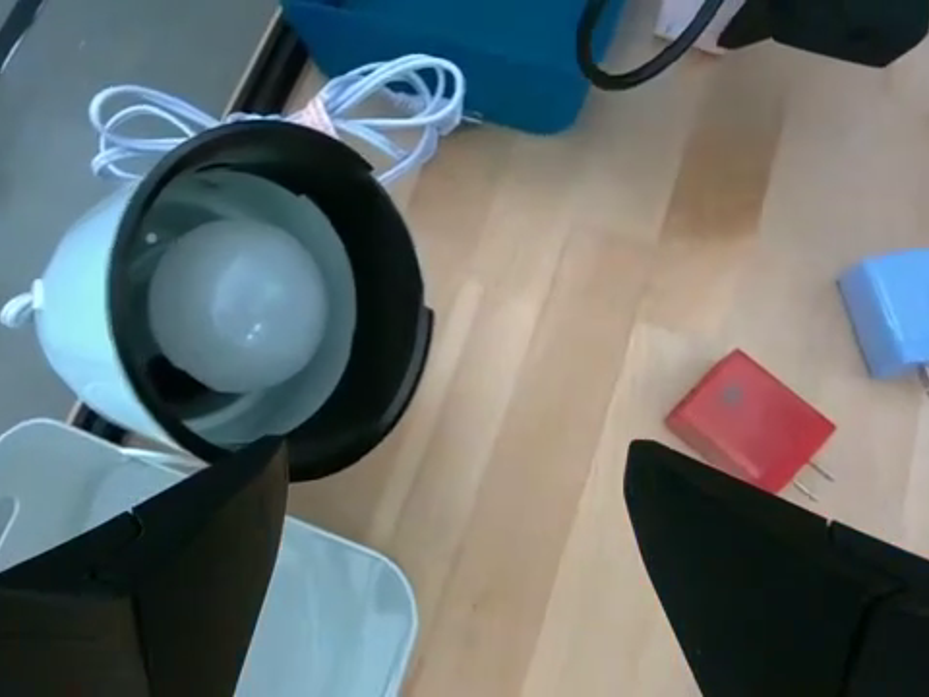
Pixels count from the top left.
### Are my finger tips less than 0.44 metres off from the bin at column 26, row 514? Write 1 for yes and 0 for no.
1

